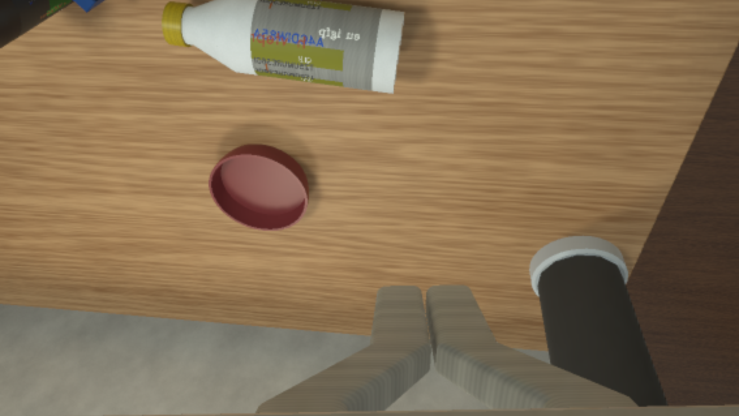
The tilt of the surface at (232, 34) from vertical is 69 deg.
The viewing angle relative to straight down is 43 deg.
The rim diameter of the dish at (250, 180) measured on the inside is 3.5in.
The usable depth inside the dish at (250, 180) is 0.7in.
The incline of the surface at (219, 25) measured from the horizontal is 39 deg.
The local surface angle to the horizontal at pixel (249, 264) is 0 deg.
